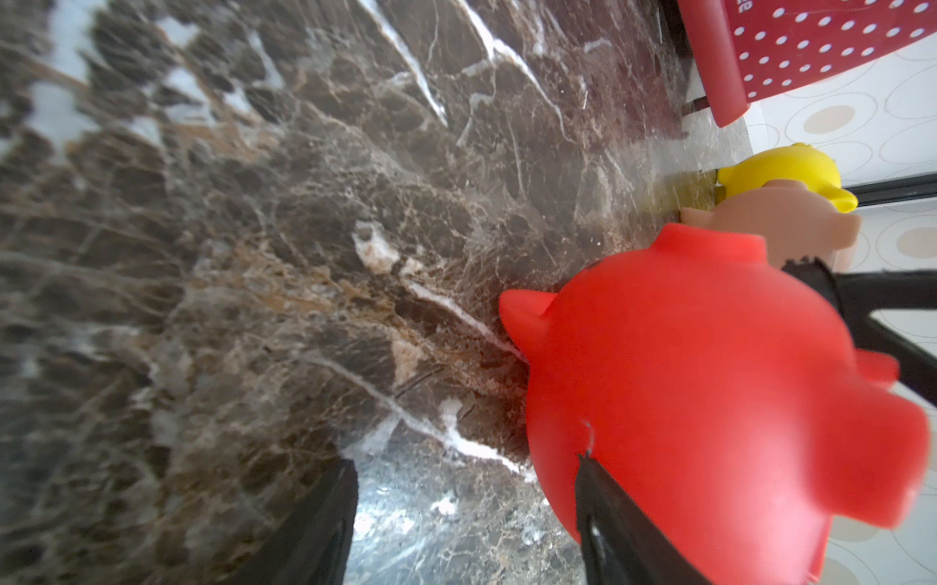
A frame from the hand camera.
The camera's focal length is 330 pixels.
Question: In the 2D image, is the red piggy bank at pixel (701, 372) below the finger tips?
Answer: No

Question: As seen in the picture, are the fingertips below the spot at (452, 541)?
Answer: No

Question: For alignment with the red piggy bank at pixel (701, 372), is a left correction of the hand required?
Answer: No

